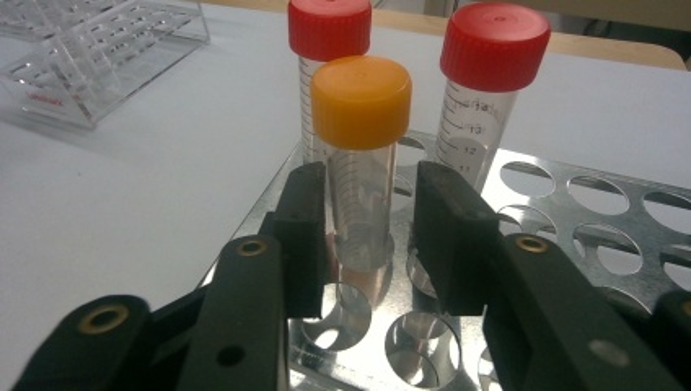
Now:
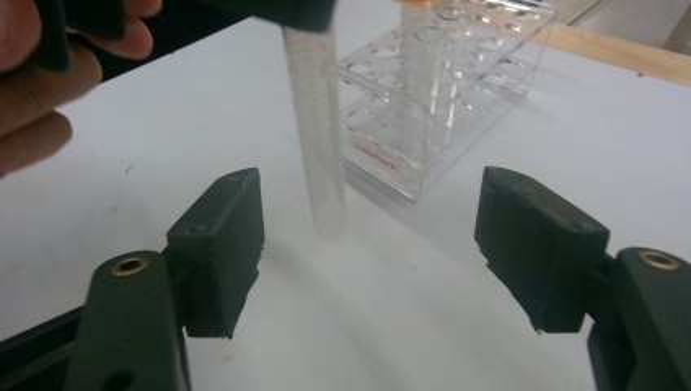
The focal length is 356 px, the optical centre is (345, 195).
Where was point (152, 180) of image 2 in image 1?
out of view
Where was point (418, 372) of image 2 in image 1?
[62, 240]
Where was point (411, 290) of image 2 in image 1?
[71, 189]
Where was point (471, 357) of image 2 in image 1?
[113, 217]
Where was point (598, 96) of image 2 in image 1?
[267, 34]
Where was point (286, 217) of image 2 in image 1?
out of view
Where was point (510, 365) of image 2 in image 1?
[144, 213]
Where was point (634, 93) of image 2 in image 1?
hidden
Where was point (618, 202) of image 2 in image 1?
[259, 96]
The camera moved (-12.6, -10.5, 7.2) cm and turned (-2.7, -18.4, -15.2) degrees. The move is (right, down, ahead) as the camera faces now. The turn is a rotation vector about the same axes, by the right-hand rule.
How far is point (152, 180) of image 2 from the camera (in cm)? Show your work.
Match in image 1: out of view, so can't triangulate
Depth ≈ 27.1 cm
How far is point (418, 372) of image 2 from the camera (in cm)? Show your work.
Match in image 1: (62, 240)
Lens distortion: small
Corrected for the turn = (62, 240) rotated by (2.7, 18.4, 15.2) degrees = (215, 168)
Shift in y = 168 - 372 = -204 px
Pixels from centre = 168 - 195 = -27 px
Depth = (focal length * move down - pixels from centre * move ahead) / shift = (356 * (-10.5) - (-27) * 7.2) / (-204) = (-3738 - (-194.4)) / (-204) = -3543.6 / (-204) = 17.4 cm
